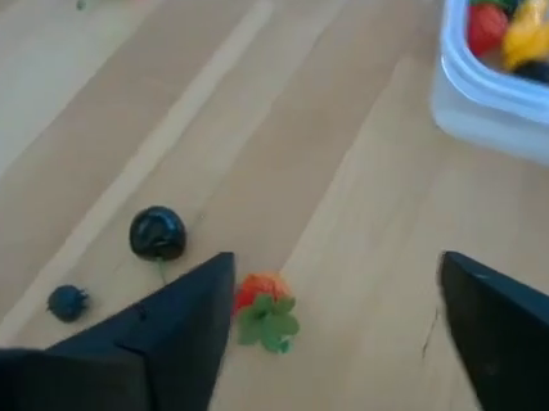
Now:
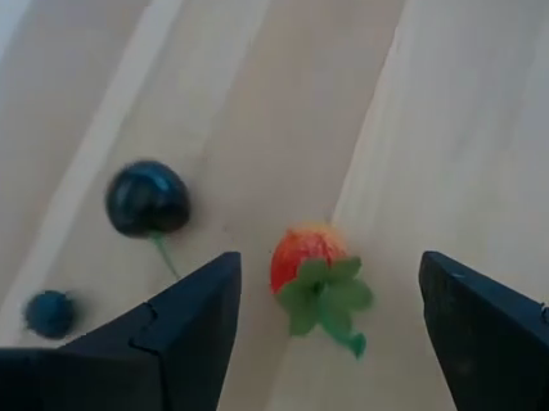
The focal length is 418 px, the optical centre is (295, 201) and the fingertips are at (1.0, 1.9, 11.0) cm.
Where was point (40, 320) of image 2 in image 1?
[60, 303]
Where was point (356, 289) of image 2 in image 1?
[288, 320]
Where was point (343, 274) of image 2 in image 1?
[281, 308]
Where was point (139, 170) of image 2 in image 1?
[156, 212]
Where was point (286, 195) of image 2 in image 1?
[254, 249]
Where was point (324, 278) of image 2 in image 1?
[269, 308]
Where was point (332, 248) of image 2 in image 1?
[278, 290]
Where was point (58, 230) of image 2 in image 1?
[83, 243]
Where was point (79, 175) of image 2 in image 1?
[106, 206]
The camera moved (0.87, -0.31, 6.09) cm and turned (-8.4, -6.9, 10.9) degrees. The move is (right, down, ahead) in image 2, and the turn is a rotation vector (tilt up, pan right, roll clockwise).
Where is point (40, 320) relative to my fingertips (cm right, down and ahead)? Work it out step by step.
Same point in image 1: (60, 303)
Lens distortion: small
With the camera's turn undone = (60, 303) rotated by (8.4, 6.9, -10.9) degrees = (143, 271)
Parallax in x = 143 - 40 = 103 px
Pixels from centre = 143 - 295 = -152 px
Depth = (focal length × move right - pixels from centre × move ahead) / parallax = (418 × 0.87 - (-152) × 6.09) / 103 = (363.66 - (-925.68)) / 103 = 1289.34 / 103 = 12.5 cm
Right of the camera = (x - centre x) × depth / focal length = (40 - 295) × 12.5 / 418 = -7.6 cm
Down from the camera = (y - centre y) × depth / focal length = (320 - 201) × 12.5 / 418 = 3.6 cm
From the fingertips = (right, down, depth) - fingertips = (-7.6, 3.6, 12.5) - (1.0, 1.9, 11.0) = (-8.6, 1.7, 1.5) cm
If I closed now, would that point be between the fingertips? no
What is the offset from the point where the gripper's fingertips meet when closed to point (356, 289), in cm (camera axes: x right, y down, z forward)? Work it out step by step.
Same point in image 1: (288, 320)
Lens distortion: small
With the camera's turn undone = (288, 320) rotated by (8.4, 6.9, -10.9) degrees = (354, 251)
Parallax in y = 251 - 289 = -38 px
Pixels from centre = 251 - 201 = 50 px
Depth = (focal length × move down - pixels from centre × move ahead) / parallax = (418 × (-0.31) - 50 × 6.09) / (-38) = (-129.58 - 304.5) / (-38) = -434.08 / (-38) = 11.4 cm
Right of the camera = (x - centre x) × depth / focal length = (356 - 295) × 11.4 / 418 = 1.7 cm
Down from the camera = (y - centre y) × depth / focal length = (289 - 201) × 11.4 / 418 = 2.4 cm
From the fingertips = (right, down, depth) - fingertips = (1.7, 2.4, 11.4) - (1.0, 1.9, 11.0) = (0.7, 0.5, 0.4) cm
If I closed now, would that point be between the fingertips? yes
